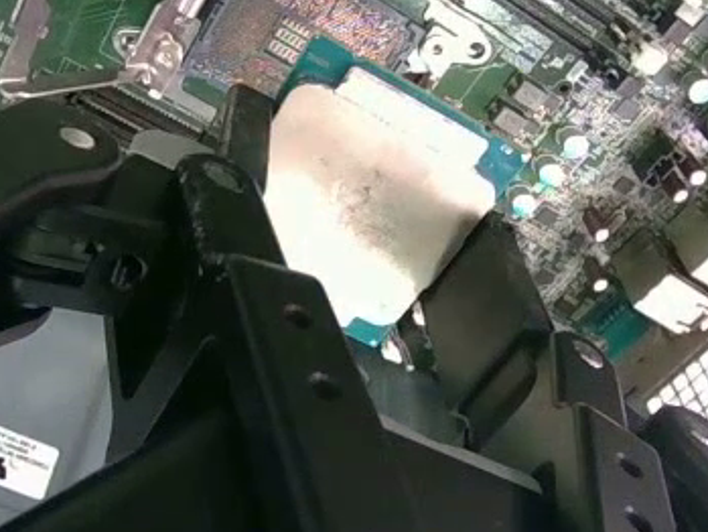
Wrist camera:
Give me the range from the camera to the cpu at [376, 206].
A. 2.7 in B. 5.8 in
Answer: B. 5.8 in
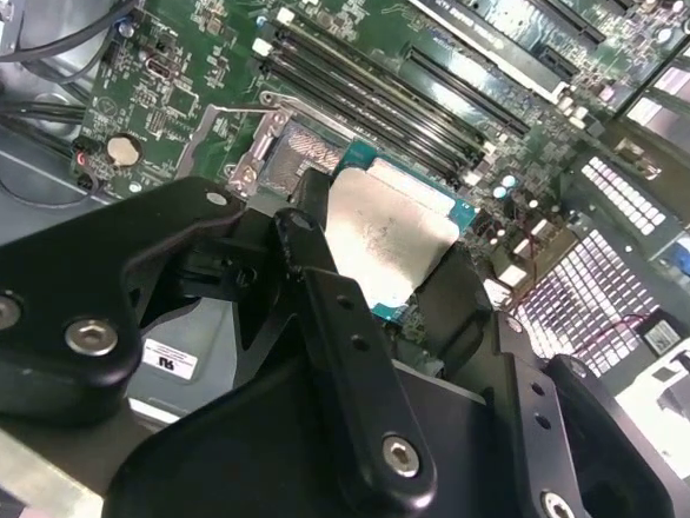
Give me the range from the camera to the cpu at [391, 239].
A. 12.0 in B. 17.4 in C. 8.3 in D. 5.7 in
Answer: D. 5.7 in
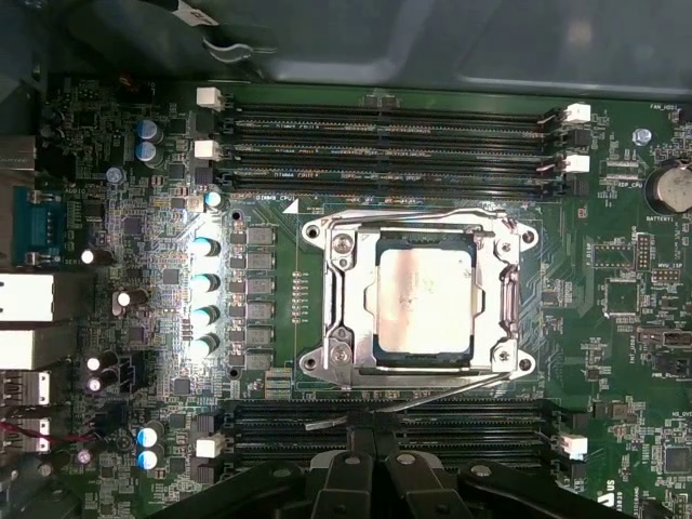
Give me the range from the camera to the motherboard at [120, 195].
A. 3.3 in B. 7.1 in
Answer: B. 7.1 in
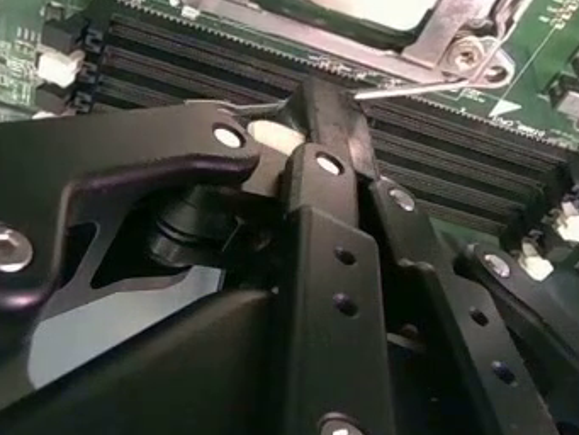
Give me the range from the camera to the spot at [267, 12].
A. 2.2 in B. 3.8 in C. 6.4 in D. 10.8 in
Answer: C. 6.4 in
